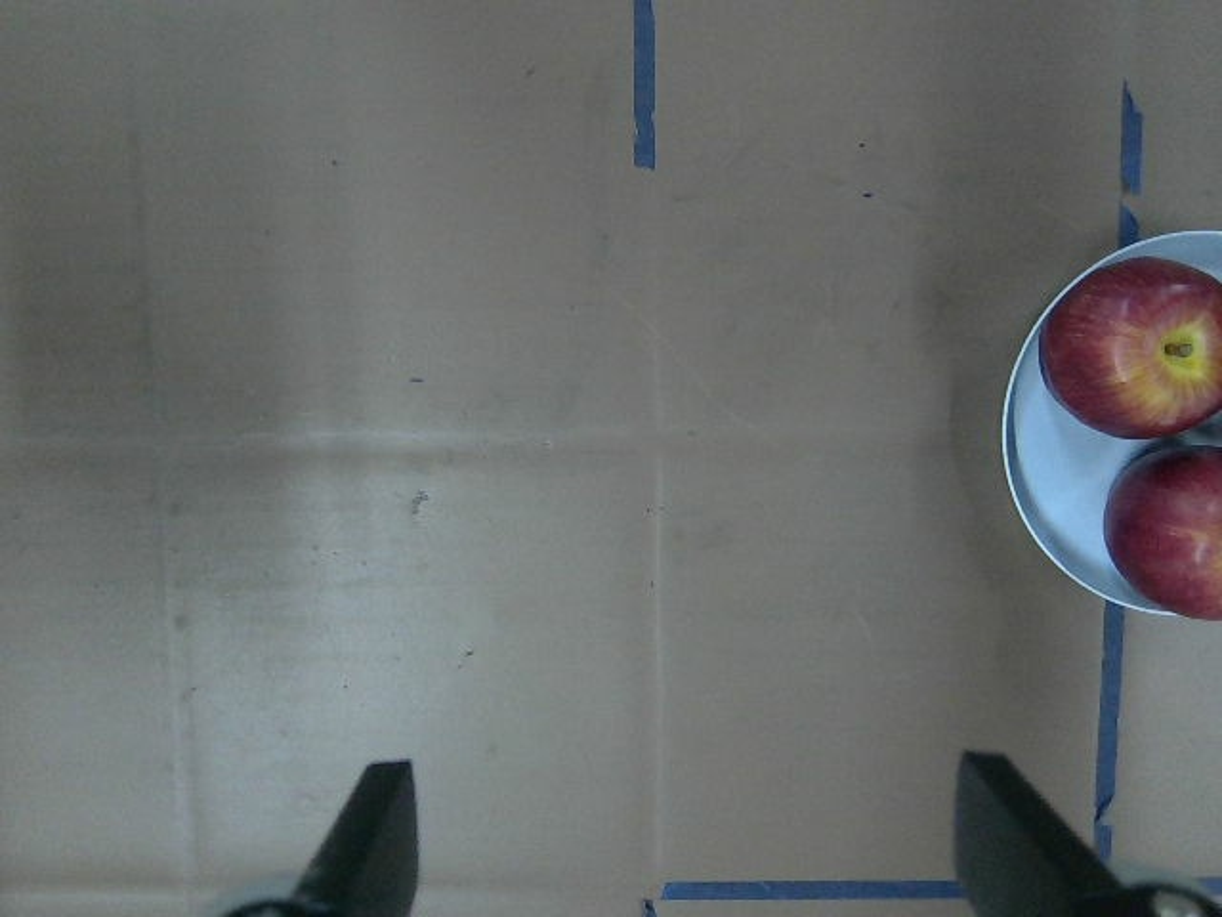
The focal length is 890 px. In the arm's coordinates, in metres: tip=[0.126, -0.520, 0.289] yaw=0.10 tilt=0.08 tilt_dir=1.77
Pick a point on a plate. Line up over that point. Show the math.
Plate: pixel (1060, 497)
Spot straight below the gripper: (649, 560)
Gap right in the picture ≈ 0.200 m
Gap up in the picture ≈ 0.028 m
Picture right, in the arm's axes = (cos(yaw), sin(yaw)) = (cos(0.10), sin(0.10)) = (0.995, 0.100)
Picture up, in the arm's axes = (-sin(yaw), cos(yaw)) = (-0.100, 0.995)
Move = gap right × picture right + gap up × picture up = 0.200 × (0.995, 0.100) + 0.028 × (-0.100, 0.995) = (0.196, 0.048) m
New position = tip + move = (0.126, -0.520) + (0.196, 0.048) = (0.322, -0.472) m
Length of the move = √(0.196² + 0.048²) = 0.202 m
Lined up already (within 0.02 m)? 0.202 ≥ 0.02, so no
